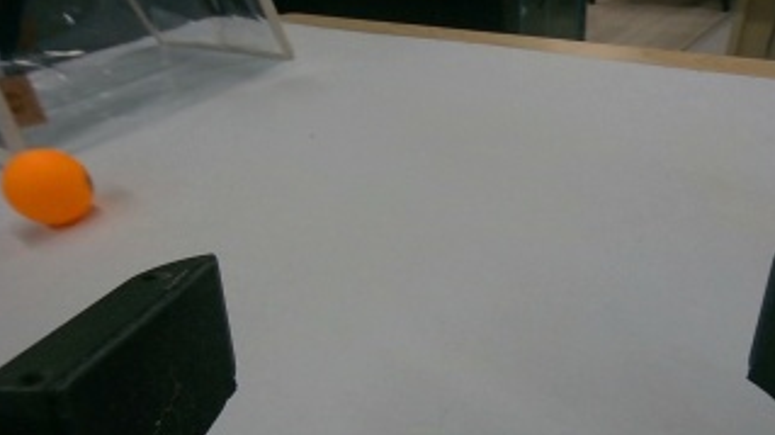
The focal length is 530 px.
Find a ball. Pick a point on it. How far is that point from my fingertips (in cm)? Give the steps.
Where the fingertips would meet: at (495, 312), depth ≈ 11.2 cm
Ball: at (47, 188), depth ≈ 27.3 cm
Forward = object depth − fingertip depth = 27.3 − 11.2 = 16.1 cm
Right of the fingertips ≈ -22.0 cm
Down from the fingertips ≈ -5.5 cm
Straight-line distance = √(forward² + right² + down²) = √(16.1² + (-22.0)² + (-5.5)²) = 27.8 cm
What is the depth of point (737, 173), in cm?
25.6
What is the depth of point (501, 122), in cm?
33.6
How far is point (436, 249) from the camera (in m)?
0.240
